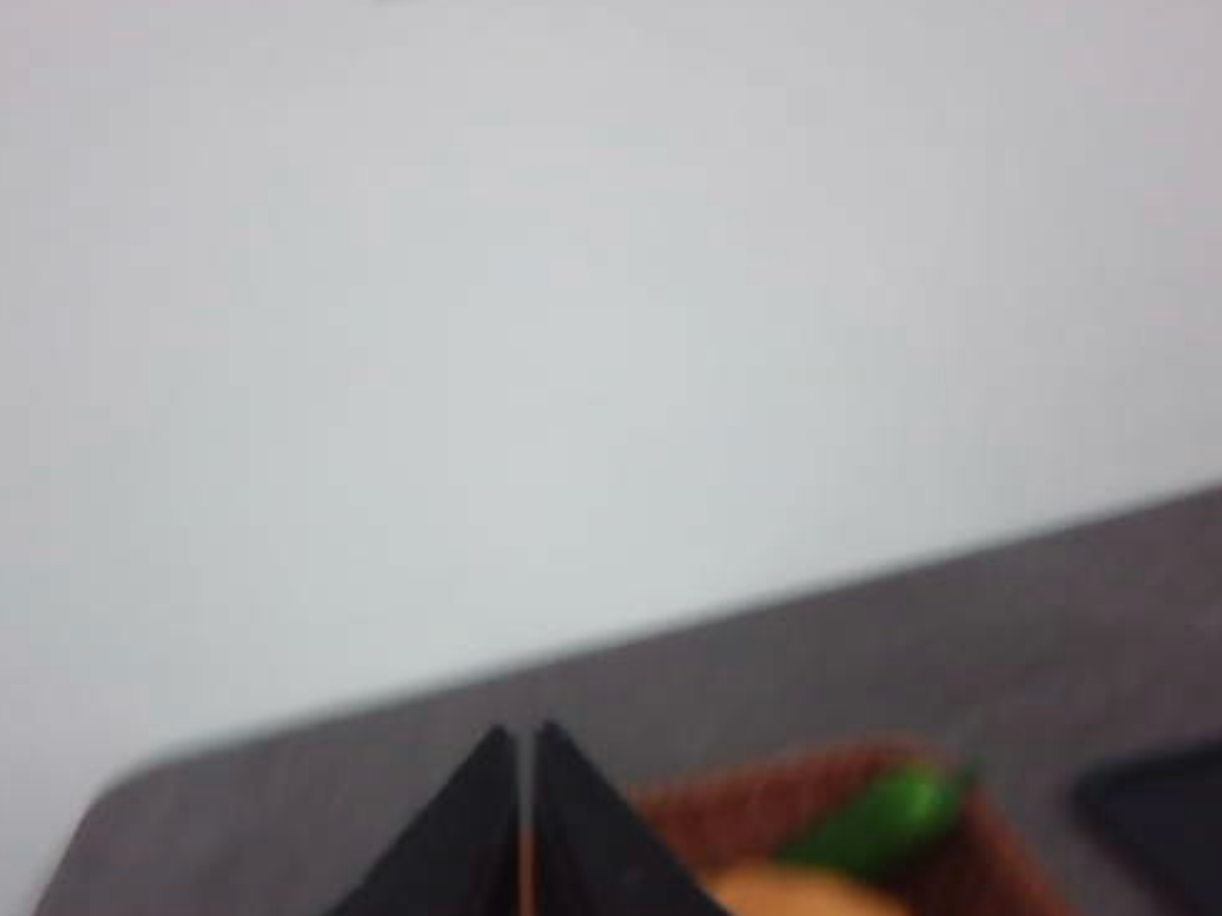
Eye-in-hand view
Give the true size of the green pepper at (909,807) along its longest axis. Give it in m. Best guess, 0.068m.
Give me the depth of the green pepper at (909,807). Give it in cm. The camera is 44.6cm from the green pepper at (909,807).
